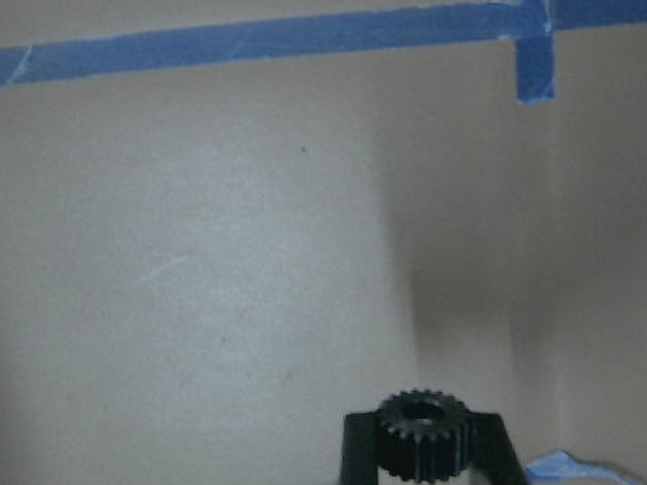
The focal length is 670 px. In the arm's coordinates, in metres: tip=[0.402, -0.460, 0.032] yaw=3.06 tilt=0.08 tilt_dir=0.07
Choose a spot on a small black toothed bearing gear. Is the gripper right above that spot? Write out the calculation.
Small black toothed bearing gear: at (422, 424)
Going straight down, the gripper lands at: (422, 455)
Gap right in the image ≈ 0.000 m
Gap up in the image ≈ 0.012 m
Image right, in the arm's axes = (cos(yaw), sin(yaw)) = (cos(3.06), sin(3.06)) = (-0.997, 0.082)
Image up, in the arm's axes = (-sin(yaw), cos(yaw)) = (-0.082, -0.997)
Move = gap right · image right + gap up · image up = 0.000 · (-0.997, 0.082) + 0.012 · (-0.082, -0.997) = (-0.001, -0.012) m
New position = tip + move = (0.402, -0.460) + (-0.001, -0.012) = (0.401, -0.472) m
Distance to move = √((-0.001)² + (-0.012)²) = 0.012 m
Lined up (within 0.02 m)? 0.012 < 0.02, so yes
